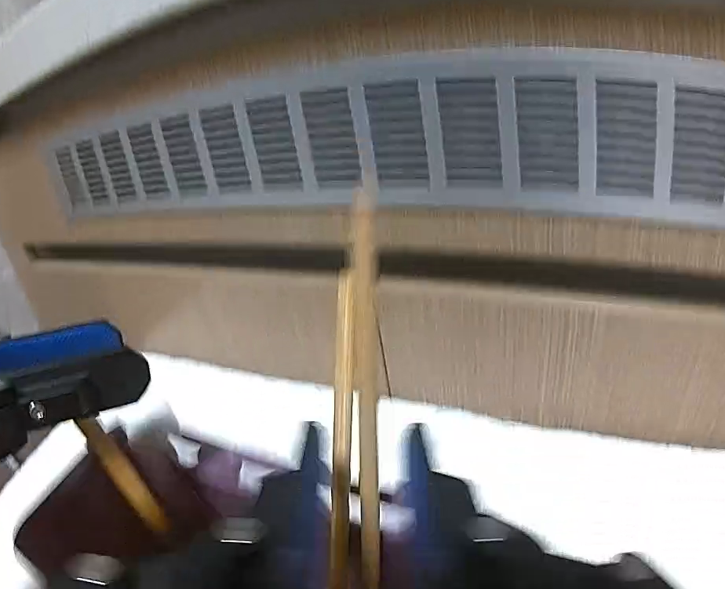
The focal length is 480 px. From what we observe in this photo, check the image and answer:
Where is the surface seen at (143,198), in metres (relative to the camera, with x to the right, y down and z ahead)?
(-0.165, -0.074, 0.335)

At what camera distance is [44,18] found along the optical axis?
246 millimetres

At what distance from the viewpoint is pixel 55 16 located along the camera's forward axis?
242 millimetres

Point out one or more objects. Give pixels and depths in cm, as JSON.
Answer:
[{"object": "holder", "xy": [83, 516], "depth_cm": 17.9}]

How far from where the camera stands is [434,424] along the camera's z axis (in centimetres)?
32.0

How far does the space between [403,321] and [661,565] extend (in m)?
0.215

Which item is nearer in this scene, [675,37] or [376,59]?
[675,37]

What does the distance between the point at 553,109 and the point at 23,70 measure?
1.226 feet

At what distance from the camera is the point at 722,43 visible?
145mm

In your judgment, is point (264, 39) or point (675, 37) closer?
point (675, 37)

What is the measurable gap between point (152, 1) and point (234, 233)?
0.531ft

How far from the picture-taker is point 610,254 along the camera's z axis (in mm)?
221

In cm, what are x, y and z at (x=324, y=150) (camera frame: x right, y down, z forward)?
(-2.1, -7.9, 25.7)

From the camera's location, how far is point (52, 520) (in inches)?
6.48

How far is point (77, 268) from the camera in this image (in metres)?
0.434

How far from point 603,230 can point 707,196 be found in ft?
0.189

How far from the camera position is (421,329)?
0.986 ft

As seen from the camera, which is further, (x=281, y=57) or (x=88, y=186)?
(x=88, y=186)
